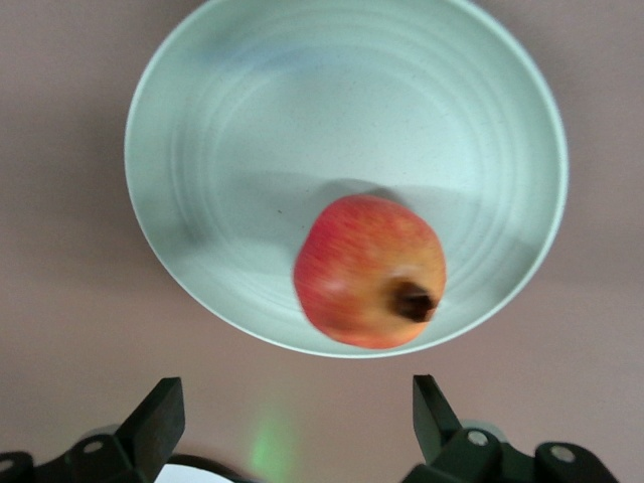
range to pixel (522, 106) (cm) ... 17.0
range to the pomegranate-like fruit at (371, 273) (cm) ... 17.5
range to pixel (184, 200) (cm) ... 22.9
range to pixel (337, 30) (cm) ... 17.0
range to pixel (406, 113) (cm) ... 18.8
range to pixel (260, 97) (cm) ... 19.3
camera range to pixel (312, 142) (cm) ... 20.4
